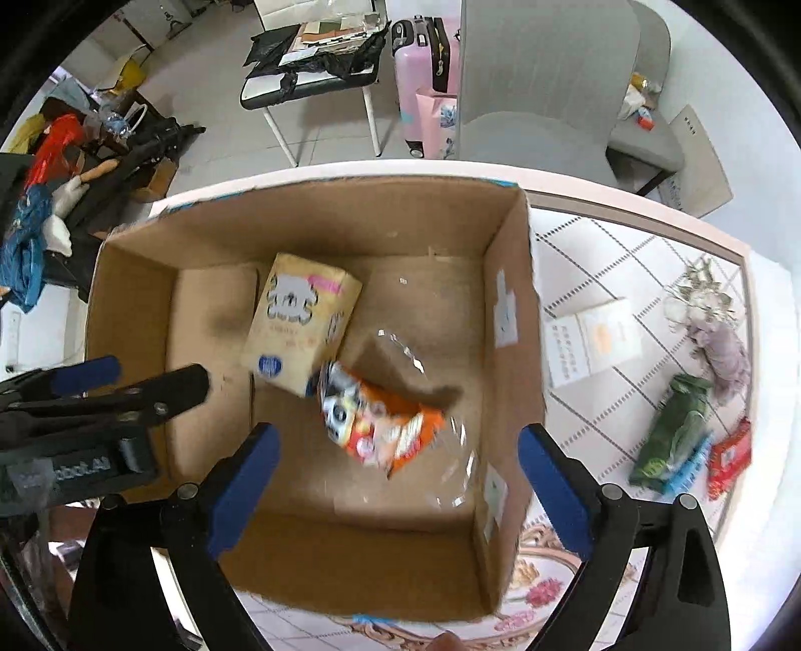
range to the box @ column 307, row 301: 20.9 centimetres
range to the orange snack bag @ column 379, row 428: 19.8 centimetres
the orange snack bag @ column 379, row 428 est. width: 5.1 centimetres
